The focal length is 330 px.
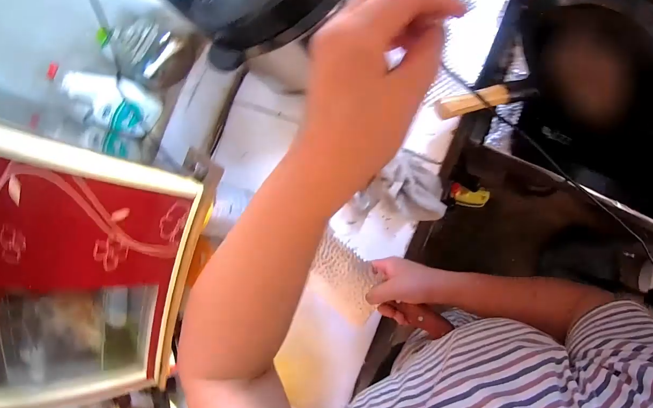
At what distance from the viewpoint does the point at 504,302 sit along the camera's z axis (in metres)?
0.338

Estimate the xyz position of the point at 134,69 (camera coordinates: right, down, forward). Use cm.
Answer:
(-40.1, -25.5, 54.0)

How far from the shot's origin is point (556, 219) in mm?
1039

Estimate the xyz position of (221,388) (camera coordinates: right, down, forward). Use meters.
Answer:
(-0.089, 0.140, 0.219)

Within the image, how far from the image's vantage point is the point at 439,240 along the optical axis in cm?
128.0

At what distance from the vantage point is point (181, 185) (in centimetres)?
47.3

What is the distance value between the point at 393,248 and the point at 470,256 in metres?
0.880

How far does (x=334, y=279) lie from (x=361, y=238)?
0.356ft

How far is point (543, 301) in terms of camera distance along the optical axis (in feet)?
1.037

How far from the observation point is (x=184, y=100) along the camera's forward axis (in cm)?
63.4

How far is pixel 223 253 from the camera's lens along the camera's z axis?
209 mm

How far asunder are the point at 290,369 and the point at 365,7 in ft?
1.888

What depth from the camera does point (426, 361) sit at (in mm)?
303

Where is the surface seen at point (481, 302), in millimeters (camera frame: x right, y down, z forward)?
(182, 122, 352)

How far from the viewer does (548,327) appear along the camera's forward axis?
0.286 m
